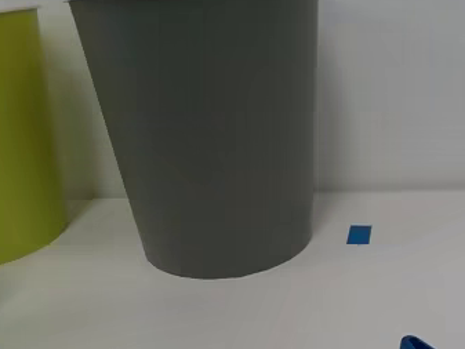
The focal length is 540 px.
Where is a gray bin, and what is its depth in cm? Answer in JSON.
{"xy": [209, 119], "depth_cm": 38.5}
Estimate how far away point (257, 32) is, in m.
0.364
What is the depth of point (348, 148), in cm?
56.4
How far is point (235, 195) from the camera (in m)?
0.412
